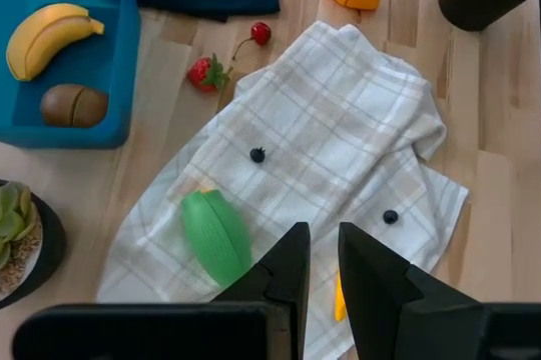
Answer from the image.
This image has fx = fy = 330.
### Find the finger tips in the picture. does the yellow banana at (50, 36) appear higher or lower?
The yellow banana at (50, 36) is higher in the picture.

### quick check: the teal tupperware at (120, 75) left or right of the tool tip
Left, judging by the image.

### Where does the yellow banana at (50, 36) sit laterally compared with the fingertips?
Approximately 24.9cm left.

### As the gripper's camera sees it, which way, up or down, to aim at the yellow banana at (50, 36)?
Should be up.

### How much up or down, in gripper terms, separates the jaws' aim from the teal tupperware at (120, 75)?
A correction of 4.7cm up.

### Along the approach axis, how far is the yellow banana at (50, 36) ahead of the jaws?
The yellow banana at (50, 36) is 23.9cm ahead.

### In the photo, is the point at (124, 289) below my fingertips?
Yes.

